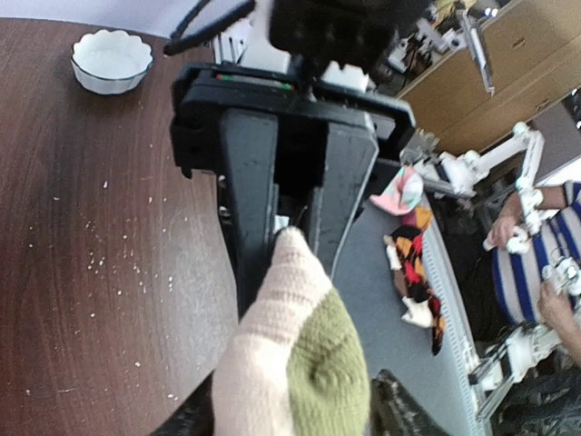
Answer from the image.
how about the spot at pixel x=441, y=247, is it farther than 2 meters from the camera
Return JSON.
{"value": false}
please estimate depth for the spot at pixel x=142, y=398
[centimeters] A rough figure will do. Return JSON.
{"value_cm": 27}
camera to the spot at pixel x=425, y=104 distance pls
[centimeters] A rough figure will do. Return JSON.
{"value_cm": 248}
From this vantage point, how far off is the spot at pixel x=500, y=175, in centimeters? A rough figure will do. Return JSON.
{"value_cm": 282}
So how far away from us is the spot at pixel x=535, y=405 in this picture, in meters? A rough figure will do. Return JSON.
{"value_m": 1.89}
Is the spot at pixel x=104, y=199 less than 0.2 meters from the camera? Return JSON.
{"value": false}
